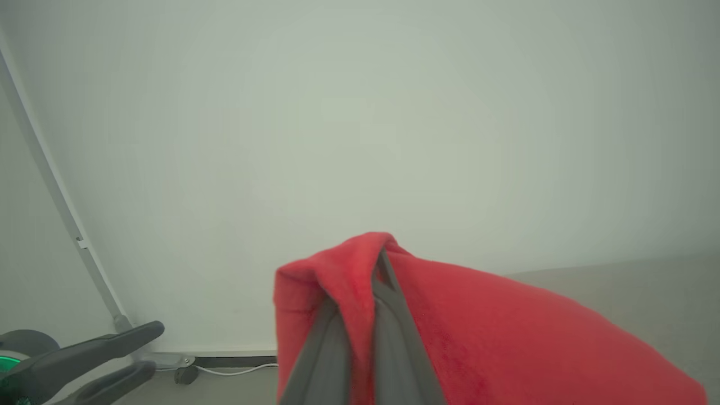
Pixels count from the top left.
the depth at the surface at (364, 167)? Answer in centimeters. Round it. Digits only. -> 63
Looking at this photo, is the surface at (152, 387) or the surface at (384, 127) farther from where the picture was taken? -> surface at (152, 387)
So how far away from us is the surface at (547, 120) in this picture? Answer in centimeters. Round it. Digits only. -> 55
